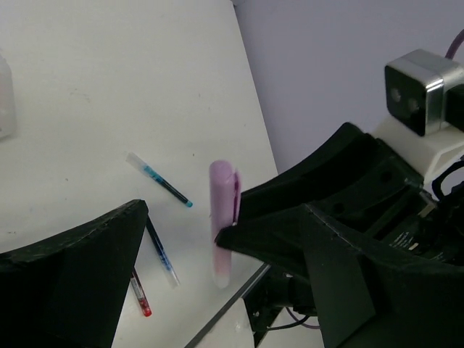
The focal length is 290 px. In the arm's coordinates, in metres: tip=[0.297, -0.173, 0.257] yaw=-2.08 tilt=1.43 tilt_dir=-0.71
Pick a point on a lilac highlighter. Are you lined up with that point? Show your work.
Lilac highlighter: pixel (225, 179)
Going straight down, the gripper lands at: (21, 252)
Gap right in the image ≈ 0.007 m
Gap up in the image ≈ 0.021 m
Image right, in the arm's axes = (cos(yaw), sin(yaw)) = (cos(-2.08), sin(-2.08)) = (-0.487, -0.873)
Image up, in the arm's axes = (-sin(yaw), cos(yaw)) = (0.873, -0.487)
Move = gap right · image right + gap up · image up = 0.007 · (-0.487, -0.873) + 0.021 · (0.873, -0.487) = (0.015, -0.016) m
Target = tip + move = (0.297, -0.173) + (0.015, -0.016) = (0.312, -0.189) m
Distance to move = √(0.015² + (-0.016)²) = 0.022 m
Lined up (within 0.02 m)? 0.022 ≥ 0.02, so no
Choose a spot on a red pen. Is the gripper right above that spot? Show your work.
Red pen: pixel (139, 289)
Going straight down, the gripper lands at: (21, 252)
Gap right in the image ≈ 0.147 m
Gap up in the image ≈ -0.023 m
Image right, in the arm's axes = (cos(yaw), sin(yaw)) = (cos(-2.08), sin(-2.08)) = (-0.487, -0.873)
Image up, in the arm's axes = (-sin(yaw), cos(yaw)) = (0.873, -0.487)
Move = gap right · image right + gap up · image up = 0.147 · (-0.487, -0.873) + (-0.023) · (0.873, -0.487) = (-0.092, -0.117) m
Target = tip + move = (0.297, -0.173) + (-0.092, -0.117) = (0.205, -0.290) m
Distance to move = √((-0.092)² + (-0.117)²) = 0.149 m
Lined up (within 0.02 m)? 0.149 ≥ 0.02, so no
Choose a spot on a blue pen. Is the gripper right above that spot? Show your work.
Blue pen: pixel (160, 249)
Going straight down, the gripper lands at: (21, 252)
Gap right in the image ≈ 0.173 m
Gap up in the image ≈ 0.033 m
Image right, in the arm's axes = (cos(yaw), sin(yaw)) = (cos(-2.08), sin(-2.08)) = (-0.487, -0.873)
Image up, in the arm's axes = (-sin(yaw), cos(yaw)) = (0.873, -0.487)
Move = gap right · image right + gap up · image up = 0.173 · (-0.487, -0.873) + 0.033 · (0.873, -0.487) = (-0.055, -0.167) m
Target = tip + move = (0.297, -0.173) + (-0.055, -0.167) = (0.242, -0.340) m
Distance to move = √((-0.055)² + (-0.167)²) = 0.176 m
Lined up (within 0.02 m)? 0.176 ≥ 0.02, so no
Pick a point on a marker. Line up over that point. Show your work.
Marker: pixel (133, 159)
Going straight down, the gripper lands at: (21, 252)
Gap right in the image ≈ 0.100 m
Gap up in the image ≈ 0.149 m
Image right, in the arm's axes = (cos(yaw), sin(yaw)) = (cos(-2.08), sin(-2.08)) = (-0.487, -0.873)
Image up, in the arm's axes = (-sin(yaw), cos(yaw)) = (0.873, -0.487)
Move = gap right · image right + gap up · image up = 0.100 · (-0.487, -0.873) + 0.149 · (0.873, -0.487) = (0.081, -0.160) m
Target = tip + move = (0.297, -0.173) + (0.081, -0.160) = (0.378, -0.333) m
Distance to move = √(0.081² + (-0.160)²) = 0.179 m
Lined up before moving (within 0.02 m)? 0.179 ≥ 0.02, so no
